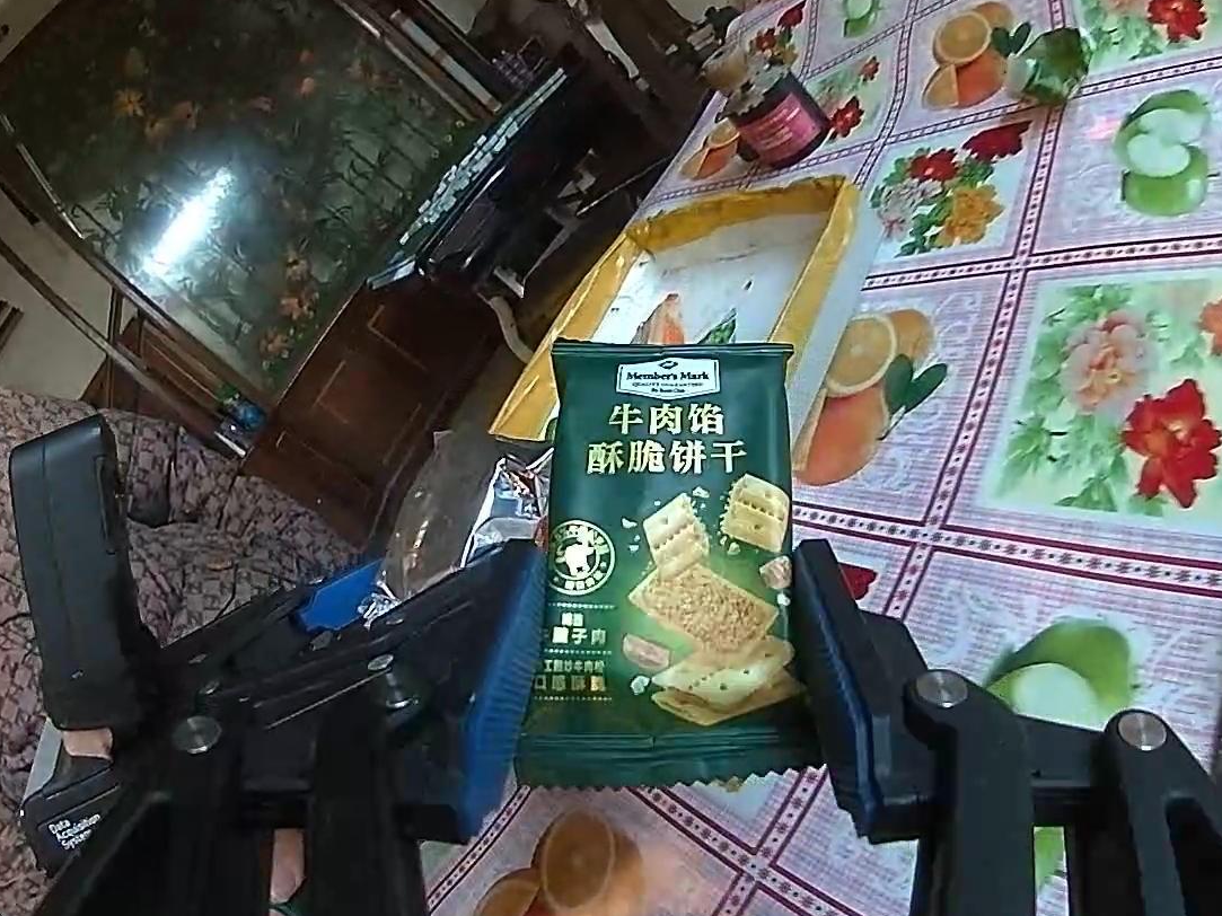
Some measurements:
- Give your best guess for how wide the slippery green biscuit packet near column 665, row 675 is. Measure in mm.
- About 40 millimeters across.
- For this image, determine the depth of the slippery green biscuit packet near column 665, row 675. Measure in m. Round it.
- 0.10 meters or so.
